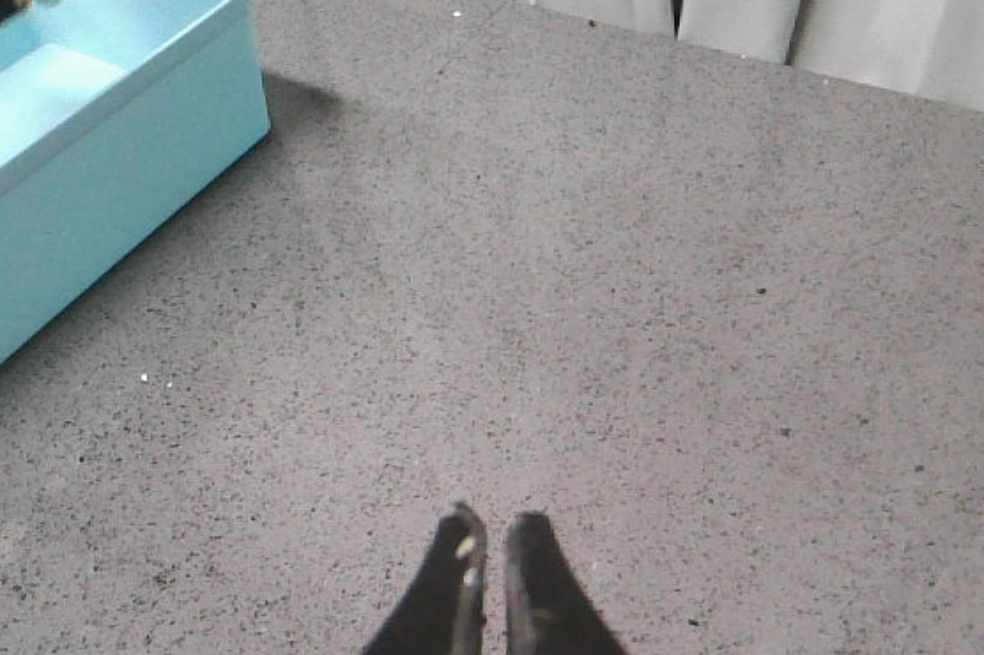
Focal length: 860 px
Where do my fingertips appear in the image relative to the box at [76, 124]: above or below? below
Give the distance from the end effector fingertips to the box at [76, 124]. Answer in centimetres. around 40.3 centimetres
